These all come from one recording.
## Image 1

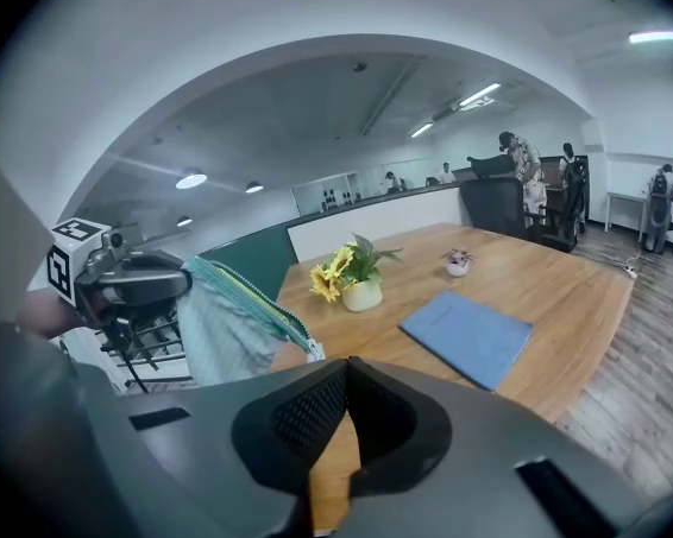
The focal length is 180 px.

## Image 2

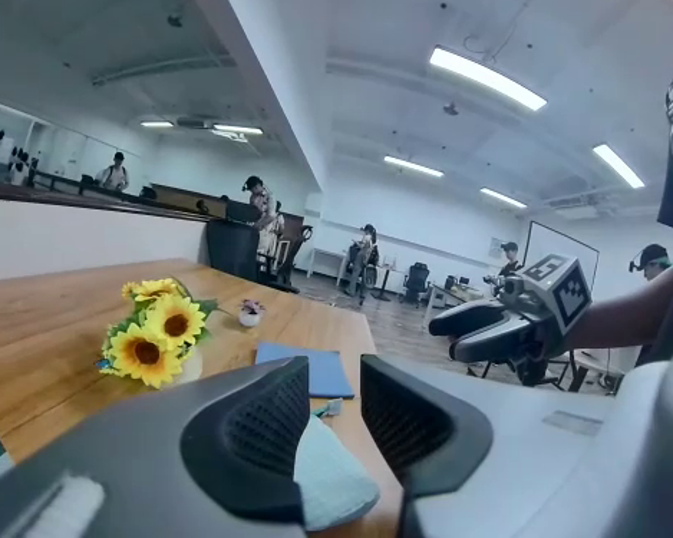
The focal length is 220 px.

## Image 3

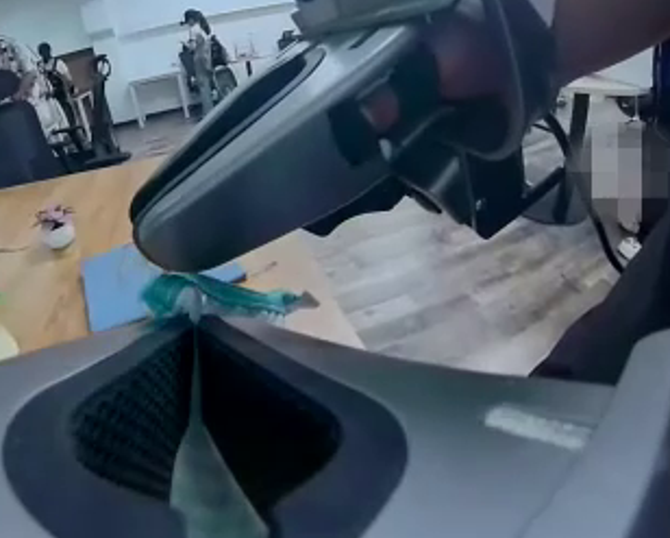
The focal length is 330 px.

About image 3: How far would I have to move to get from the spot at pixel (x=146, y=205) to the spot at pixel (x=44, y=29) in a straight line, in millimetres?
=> Estimated: 5281 mm.
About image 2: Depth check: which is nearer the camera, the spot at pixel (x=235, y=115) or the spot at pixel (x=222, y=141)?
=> It's the spot at pixel (x=235, y=115).
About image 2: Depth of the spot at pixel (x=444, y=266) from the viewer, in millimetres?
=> About 5025 mm.
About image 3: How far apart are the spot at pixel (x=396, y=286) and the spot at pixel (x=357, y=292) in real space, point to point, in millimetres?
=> About 178 mm apart.
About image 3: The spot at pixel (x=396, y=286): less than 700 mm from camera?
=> Nope.
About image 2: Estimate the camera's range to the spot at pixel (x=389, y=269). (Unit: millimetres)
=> Estimated at 4898 mm.
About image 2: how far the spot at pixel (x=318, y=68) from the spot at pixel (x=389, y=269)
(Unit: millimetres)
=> About 4059 mm, straight-line.
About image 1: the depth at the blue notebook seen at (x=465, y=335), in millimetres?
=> Depth: 264 mm.
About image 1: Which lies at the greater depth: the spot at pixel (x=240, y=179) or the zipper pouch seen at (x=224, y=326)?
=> The spot at pixel (x=240, y=179) is further away.
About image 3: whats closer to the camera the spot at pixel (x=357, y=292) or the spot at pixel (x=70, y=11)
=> The spot at pixel (x=357, y=292) is closer.
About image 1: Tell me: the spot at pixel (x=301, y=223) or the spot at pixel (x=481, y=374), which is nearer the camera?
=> The spot at pixel (x=481, y=374) is the nearer one.
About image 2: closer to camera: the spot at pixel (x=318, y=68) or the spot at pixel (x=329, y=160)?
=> Should be the spot at pixel (x=318, y=68).
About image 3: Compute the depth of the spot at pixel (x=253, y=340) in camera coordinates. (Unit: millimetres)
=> Roughly 80 mm from the viewpoint.
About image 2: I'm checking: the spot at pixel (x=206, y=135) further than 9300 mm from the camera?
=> Nope.
